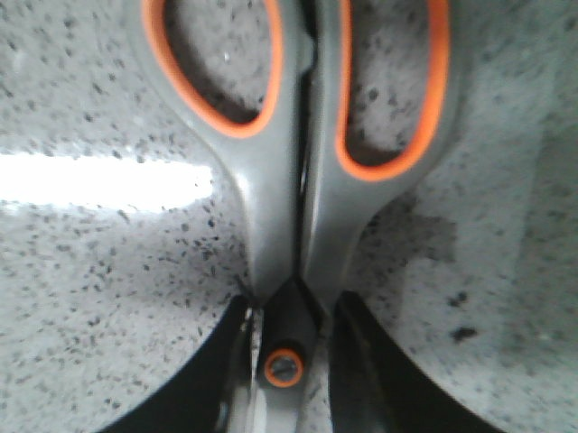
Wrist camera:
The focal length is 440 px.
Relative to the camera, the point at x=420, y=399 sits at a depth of 7 centimetres.
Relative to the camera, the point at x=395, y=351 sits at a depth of 9 centimetres.
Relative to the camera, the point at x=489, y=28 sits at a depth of 11 centimetres.
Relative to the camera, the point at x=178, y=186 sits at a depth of 12 centimetres.
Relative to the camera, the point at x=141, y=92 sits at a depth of 12 centimetres.
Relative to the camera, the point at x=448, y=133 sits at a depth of 11 centimetres.
